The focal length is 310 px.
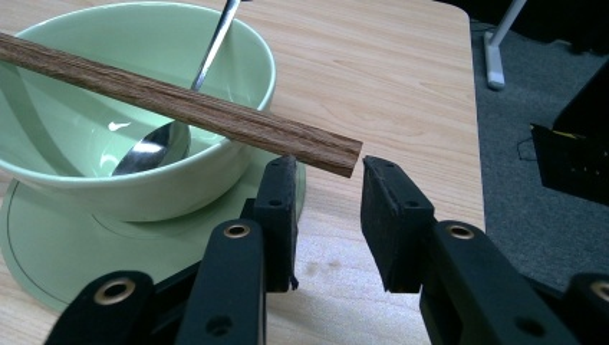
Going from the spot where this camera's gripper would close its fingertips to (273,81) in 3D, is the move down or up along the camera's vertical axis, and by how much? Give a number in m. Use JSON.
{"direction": "up", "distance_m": 0.045}

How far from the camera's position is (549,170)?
3.552 feet

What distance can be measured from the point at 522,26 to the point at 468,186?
2.04 meters

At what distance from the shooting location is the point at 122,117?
0.18 m

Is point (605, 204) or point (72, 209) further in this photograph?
point (605, 204)

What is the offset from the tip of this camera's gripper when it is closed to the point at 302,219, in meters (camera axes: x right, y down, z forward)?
(-0.010, 0.020, 0.062)

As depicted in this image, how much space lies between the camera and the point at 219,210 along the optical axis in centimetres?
16.7

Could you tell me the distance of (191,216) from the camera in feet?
0.54

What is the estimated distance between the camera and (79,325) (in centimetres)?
4.9

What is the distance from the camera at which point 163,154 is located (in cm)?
15.3

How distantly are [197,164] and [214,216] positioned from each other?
6.3cm

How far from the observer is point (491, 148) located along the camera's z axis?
114.6 cm

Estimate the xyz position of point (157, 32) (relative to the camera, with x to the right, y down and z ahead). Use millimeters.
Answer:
(-83, -79, 176)

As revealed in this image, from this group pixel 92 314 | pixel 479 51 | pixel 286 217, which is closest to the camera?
pixel 92 314

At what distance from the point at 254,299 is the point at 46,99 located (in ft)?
0.53

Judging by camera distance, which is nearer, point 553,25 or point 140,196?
point 140,196

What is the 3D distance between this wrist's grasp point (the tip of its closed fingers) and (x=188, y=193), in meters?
0.06

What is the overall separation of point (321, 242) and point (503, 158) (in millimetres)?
1192

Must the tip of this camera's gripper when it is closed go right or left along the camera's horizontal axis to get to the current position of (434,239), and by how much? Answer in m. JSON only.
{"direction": "right", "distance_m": 0.020}

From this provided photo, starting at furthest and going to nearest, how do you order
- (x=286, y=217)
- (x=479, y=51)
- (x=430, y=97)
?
(x=479, y=51), (x=430, y=97), (x=286, y=217)

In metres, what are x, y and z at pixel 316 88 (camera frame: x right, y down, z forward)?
(0.010, -0.066, 0.247)

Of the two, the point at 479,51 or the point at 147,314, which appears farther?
the point at 479,51

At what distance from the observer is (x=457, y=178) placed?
20.2 centimetres

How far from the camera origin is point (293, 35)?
11.55 inches

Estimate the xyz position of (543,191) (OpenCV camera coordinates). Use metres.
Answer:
(0.804, 0.066, 1.039)

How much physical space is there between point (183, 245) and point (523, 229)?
1.09 m

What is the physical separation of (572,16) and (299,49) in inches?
79.94
